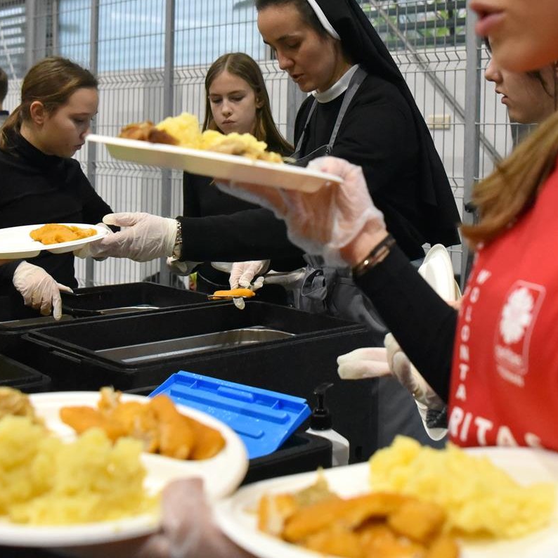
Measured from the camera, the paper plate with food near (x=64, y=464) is 0.824 metres away.
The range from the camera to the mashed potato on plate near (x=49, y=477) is 0.837 metres.
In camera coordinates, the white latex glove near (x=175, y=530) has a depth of 0.790 metres.
